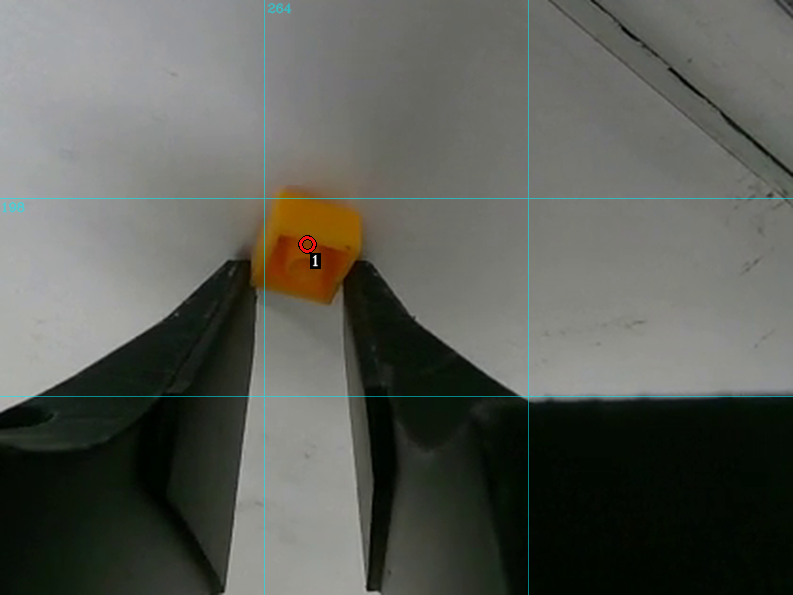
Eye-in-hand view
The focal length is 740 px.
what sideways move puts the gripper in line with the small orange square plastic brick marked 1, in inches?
0.1 inches to the right
